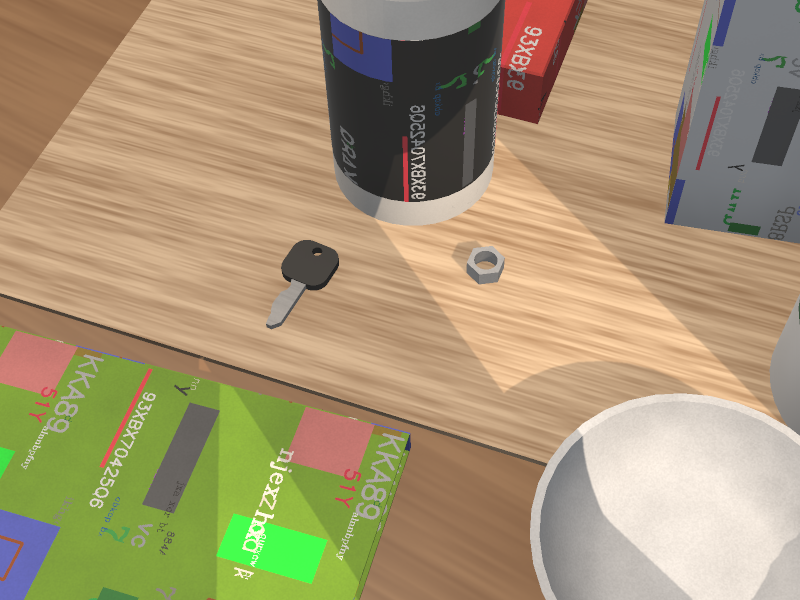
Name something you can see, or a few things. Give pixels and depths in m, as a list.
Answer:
- nut (489, 257): 0.446 m

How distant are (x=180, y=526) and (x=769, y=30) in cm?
25.0

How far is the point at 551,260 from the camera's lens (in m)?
0.448

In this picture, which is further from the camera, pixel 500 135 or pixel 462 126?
pixel 500 135

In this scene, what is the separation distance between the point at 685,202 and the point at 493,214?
0.075 m

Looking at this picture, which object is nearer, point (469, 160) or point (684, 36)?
point (469, 160)

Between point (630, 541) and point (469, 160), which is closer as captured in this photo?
point (630, 541)

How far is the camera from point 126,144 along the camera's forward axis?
0.487 meters

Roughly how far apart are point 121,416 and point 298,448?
0.064m

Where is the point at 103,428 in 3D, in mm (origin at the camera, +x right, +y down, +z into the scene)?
(-103, 45, 399)

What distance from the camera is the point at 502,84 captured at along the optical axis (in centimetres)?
47.7

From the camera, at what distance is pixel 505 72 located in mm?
471

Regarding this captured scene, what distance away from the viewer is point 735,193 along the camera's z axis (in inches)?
17.09

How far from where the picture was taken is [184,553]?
372 millimetres

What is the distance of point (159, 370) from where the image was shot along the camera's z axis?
0.412m

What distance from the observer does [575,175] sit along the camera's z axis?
0.473m

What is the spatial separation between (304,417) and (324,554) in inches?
2.02

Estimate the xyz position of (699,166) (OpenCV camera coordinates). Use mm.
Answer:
(111, -50, 426)
